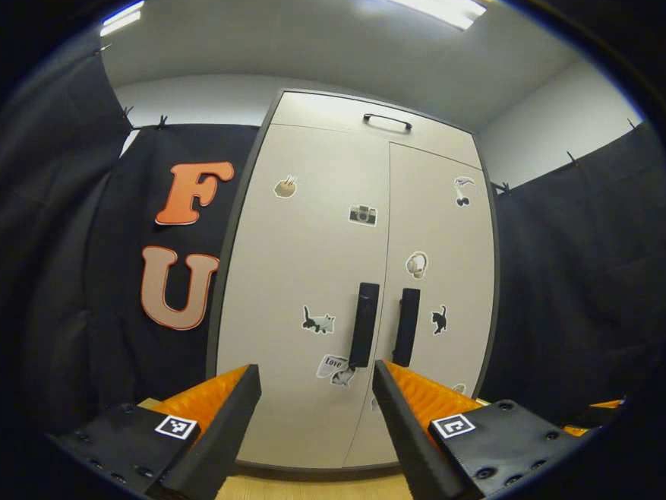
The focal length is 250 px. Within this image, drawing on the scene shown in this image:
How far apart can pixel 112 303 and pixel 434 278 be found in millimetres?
1050

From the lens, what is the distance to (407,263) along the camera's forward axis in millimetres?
402

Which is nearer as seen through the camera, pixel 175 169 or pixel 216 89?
pixel 175 169

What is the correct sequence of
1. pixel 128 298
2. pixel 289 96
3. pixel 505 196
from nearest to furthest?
pixel 289 96
pixel 128 298
pixel 505 196

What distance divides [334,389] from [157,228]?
0.856 metres

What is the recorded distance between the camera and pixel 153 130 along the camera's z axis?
2.696 feet

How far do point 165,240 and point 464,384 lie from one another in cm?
102.2

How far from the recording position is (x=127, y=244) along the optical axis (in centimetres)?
68.7

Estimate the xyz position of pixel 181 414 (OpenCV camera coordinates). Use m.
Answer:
(-0.065, 0.082, 0.066)

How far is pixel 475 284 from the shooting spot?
0.406 m

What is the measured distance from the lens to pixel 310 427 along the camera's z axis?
323 millimetres

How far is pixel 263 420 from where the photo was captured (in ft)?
1.032

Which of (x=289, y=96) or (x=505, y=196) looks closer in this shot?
(x=289, y=96)

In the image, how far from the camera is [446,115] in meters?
1.784

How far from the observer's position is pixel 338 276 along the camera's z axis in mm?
379

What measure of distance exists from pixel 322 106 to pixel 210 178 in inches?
23.36

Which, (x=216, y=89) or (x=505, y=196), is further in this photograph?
(x=216, y=89)

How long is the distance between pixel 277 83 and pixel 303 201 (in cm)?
220.4

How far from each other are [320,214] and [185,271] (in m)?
0.631

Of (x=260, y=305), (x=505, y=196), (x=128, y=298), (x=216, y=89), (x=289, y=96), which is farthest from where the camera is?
(x=216, y=89)

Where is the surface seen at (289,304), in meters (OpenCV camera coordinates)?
(-0.066, 0.095, 0.360)

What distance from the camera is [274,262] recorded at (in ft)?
1.219

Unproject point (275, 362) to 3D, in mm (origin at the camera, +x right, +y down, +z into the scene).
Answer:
(-89, 201, 339)
